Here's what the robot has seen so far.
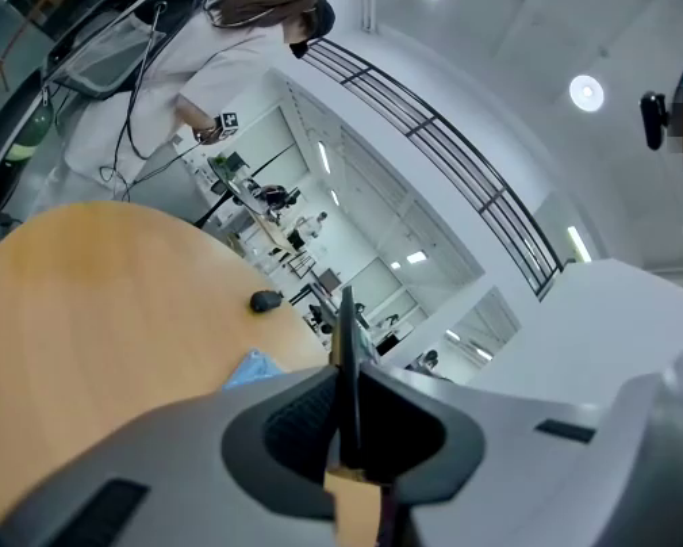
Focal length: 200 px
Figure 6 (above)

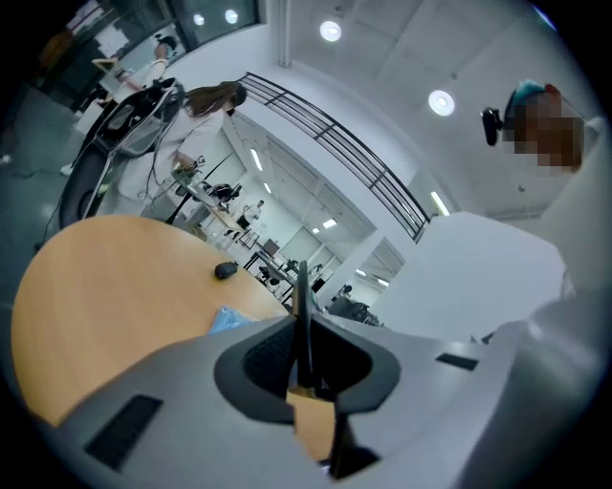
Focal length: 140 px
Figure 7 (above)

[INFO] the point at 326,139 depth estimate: 2.6 m
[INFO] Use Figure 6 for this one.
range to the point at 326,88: 2.4 m
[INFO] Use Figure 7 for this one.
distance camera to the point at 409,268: 2.3 m
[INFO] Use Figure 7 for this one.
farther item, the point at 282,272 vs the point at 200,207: the point at 200,207
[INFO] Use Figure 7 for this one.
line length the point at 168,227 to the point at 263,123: 2.9 m
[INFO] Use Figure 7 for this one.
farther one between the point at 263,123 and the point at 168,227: the point at 263,123
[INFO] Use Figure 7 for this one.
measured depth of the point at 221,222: 2.7 m
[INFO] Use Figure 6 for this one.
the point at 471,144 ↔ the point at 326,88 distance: 2.3 m
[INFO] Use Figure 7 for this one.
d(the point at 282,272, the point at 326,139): 2.8 m
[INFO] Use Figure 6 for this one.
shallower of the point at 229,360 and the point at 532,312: the point at 229,360
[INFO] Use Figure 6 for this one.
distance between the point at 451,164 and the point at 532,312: 2.3 m
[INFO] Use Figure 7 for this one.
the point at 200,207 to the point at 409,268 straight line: 4.7 m
